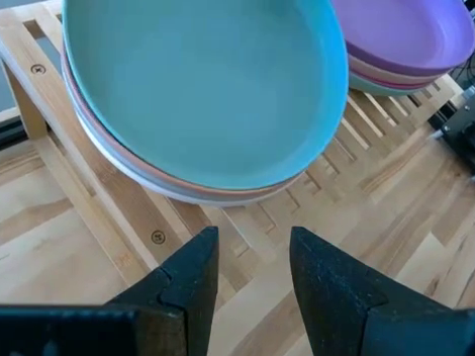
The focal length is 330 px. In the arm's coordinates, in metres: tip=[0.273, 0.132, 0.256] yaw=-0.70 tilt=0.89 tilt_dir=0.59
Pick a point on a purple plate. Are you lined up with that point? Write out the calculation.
Purple plate: at (410, 35)
Spot straight below the gripper: (156, 322)
Gap right in the picture ≈ 0.201 m
Gap up in the picture ≈ 0.256 m
Picture right, in the arm's axes = (cos(yaw), sin(yaw)) = (cos(-0.70), sin(-0.70)) = (0.765, -0.644)
Picture up, in the arm's axes = (-sin(yaw), cos(yaw)) = (0.644, 0.765)
Move = gap right · picture right + gap up · picture up = 0.201 · (0.765, -0.644) + 0.256 · (0.644, 0.765) = (0.319, 0.066) m
New position = tip + move = (0.273, 0.132) + (0.319, 0.066) = (0.592, 0.198) m
Distance to move = √(0.319² + 0.066²) = 0.326 m
Lined up (within 0.02 m)? 0.326 ≥ 0.02, so no
